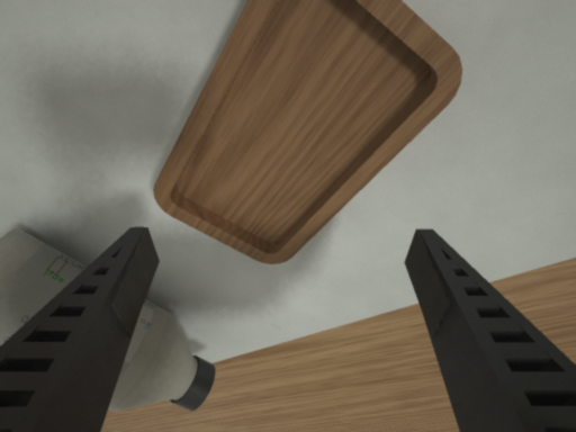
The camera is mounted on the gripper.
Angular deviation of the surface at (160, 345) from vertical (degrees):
8
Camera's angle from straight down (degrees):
39
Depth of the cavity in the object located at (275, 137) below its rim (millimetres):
8
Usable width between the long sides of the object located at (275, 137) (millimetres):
55
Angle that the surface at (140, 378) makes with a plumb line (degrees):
43
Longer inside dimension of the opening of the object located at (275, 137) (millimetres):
102
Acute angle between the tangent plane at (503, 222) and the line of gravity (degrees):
90
